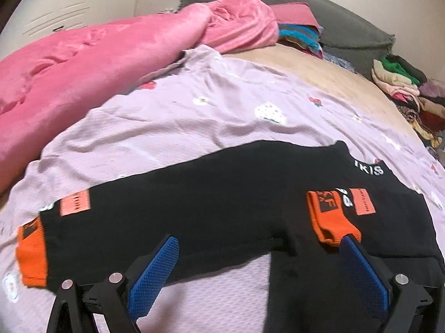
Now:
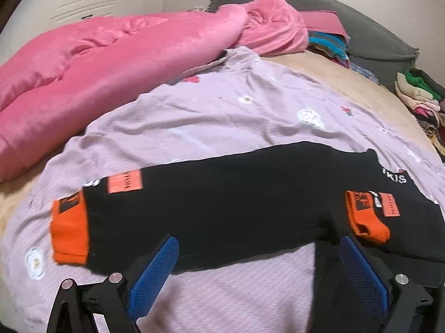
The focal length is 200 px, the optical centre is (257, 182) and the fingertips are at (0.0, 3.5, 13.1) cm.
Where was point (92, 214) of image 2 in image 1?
[49, 238]
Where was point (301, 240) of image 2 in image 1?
[252, 253]
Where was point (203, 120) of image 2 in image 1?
[151, 129]
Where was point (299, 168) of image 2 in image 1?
[250, 171]
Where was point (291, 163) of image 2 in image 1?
[241, 166]
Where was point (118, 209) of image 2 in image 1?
[71, 231]
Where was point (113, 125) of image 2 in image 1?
[67, 144]
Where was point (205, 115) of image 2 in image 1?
[153, 123]
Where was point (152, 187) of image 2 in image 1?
[99, 206]
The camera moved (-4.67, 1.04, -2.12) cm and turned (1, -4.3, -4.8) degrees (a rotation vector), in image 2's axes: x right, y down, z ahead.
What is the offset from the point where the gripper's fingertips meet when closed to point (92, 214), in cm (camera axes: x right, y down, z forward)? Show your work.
Same point in image 1: (49, 238)
Lens distortion: too large to triangulate
Depth ≈ 15.1 cm
Right of the camera ≈ -17.1 cm
Down from the camera ≈ 3.3 cm
Offset = (right, down, depth) - fingertips = (-17.1, 3.3, 15.1) - (0.0, 3.5, 13.1) = (-17.1, -0.2, 2.0) cm
Between the fingers? no
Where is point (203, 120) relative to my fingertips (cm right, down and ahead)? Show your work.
Same point in image 1: (151, 129)
Lens distortion: too large to triangulate
Depth ≈ 29.3 cm
Right of the camera ≈ -8.5 cm
Down from the camera ≈ -9.8 cm
Offset = (right, down, depth) - fingertips = (-8.5, -9.8, 29.3) - (0.0, 3.5, 13.1) = (-8.5, -13.3, 16.2) cm
Between the fingers? no
